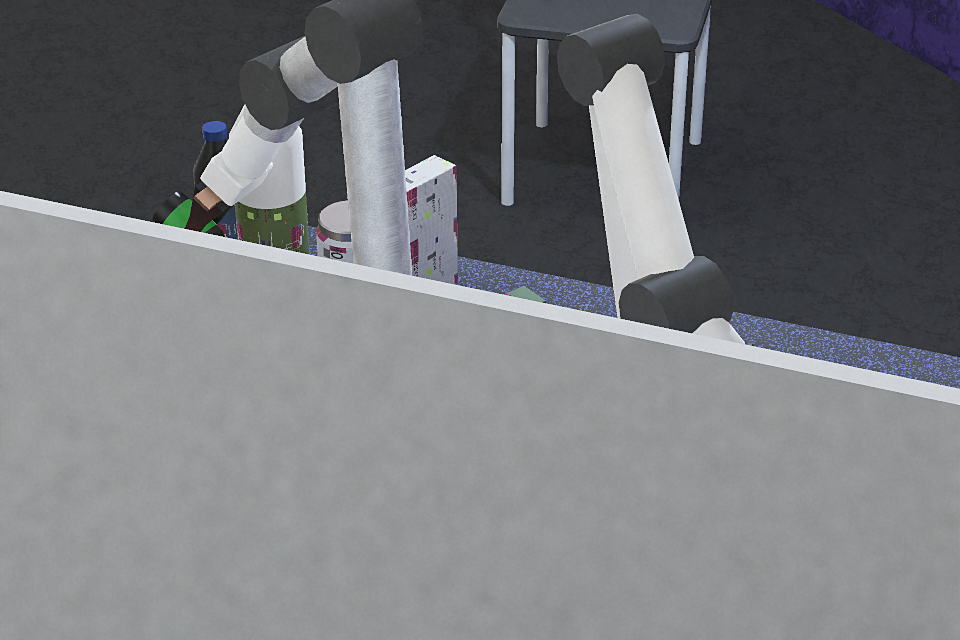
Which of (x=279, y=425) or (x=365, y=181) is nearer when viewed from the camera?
(x=279, y=425)

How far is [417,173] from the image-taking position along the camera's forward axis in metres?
2.342

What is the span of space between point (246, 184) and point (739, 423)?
0.869m

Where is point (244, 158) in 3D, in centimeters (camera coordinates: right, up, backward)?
(-26.5, 18.2, -215.2)

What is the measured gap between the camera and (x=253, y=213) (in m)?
2.318

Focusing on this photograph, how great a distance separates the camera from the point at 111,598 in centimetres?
187.2

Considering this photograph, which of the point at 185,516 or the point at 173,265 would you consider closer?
the point at 173,265

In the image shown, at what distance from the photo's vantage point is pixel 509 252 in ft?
13.863

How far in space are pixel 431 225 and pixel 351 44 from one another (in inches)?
20.85

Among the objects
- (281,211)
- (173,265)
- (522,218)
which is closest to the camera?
(173,265)

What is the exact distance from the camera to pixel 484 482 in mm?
1612

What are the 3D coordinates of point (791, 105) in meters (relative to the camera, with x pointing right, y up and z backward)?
(0.779, 0.537, -4.784)

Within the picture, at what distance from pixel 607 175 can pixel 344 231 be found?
45.7cm

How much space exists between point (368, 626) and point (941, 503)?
56.5 centimetres

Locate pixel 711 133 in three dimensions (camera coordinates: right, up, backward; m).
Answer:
(0.565, 0.455, -4.666)

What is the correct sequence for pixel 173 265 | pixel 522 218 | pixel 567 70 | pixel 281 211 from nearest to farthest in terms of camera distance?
1. pixel 173 265
2. pixel 567 70
3. pixel 281 211
4. pixel 522 218

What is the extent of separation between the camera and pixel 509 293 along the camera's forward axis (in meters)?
2.377

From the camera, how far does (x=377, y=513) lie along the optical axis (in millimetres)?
1677

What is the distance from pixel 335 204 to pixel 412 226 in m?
0.098

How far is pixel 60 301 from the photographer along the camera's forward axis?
1675 millimetres

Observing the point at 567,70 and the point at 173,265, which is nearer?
the point at 173,265

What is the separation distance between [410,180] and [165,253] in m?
0.759

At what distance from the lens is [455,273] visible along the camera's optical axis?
2446 millimetres
